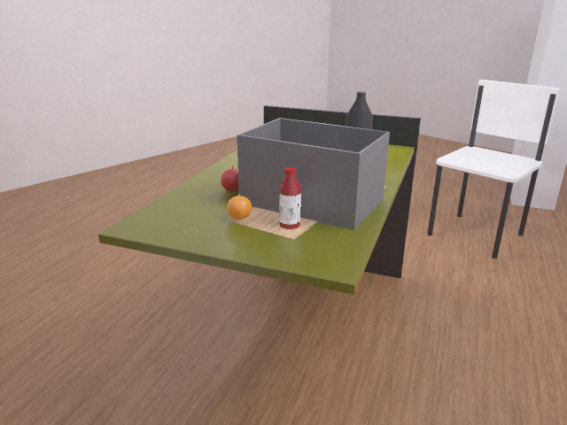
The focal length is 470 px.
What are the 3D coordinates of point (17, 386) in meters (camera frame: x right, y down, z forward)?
(-0.939, 0.614, 1.674)

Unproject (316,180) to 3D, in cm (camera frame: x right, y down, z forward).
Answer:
(9.2, -9.0, 131.6)

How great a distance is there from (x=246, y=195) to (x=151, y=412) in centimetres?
79.5

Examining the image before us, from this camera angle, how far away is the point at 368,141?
1471 mm

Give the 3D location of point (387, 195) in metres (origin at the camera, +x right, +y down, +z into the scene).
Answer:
(0.341, -0.057, 1.557)

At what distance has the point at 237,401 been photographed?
1.617m

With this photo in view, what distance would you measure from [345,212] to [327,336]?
0.807 meters

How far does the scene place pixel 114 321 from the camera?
2.015 meters

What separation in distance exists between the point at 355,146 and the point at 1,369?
1514 mm

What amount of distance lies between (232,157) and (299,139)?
43.2cm

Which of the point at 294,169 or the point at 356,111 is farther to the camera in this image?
the point at 356,111

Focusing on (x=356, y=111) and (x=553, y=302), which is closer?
(x=356, y=111)

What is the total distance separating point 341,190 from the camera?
129.0cm

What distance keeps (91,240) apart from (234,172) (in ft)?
4.967

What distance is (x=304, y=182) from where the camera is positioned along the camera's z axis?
4.390 ft

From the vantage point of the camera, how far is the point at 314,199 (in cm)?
134.1

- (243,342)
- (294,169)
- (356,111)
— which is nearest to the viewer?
(294,169)

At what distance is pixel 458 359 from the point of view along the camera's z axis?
1.813 meters

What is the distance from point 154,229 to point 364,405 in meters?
0.922

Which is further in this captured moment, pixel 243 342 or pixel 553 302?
pixel 553 302

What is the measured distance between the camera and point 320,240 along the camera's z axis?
1257 millimetres

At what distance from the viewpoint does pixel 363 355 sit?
1.833 m

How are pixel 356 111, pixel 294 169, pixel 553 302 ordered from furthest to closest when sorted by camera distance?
pixel 553 302 → pixel 356 111 → pixel 294 169
